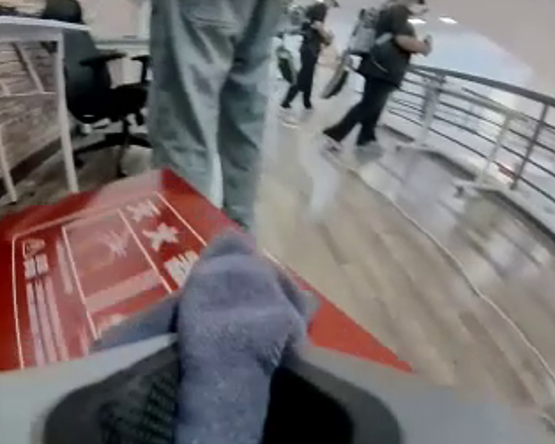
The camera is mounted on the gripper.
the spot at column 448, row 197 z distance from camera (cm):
194
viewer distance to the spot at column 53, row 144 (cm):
139
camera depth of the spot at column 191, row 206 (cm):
21
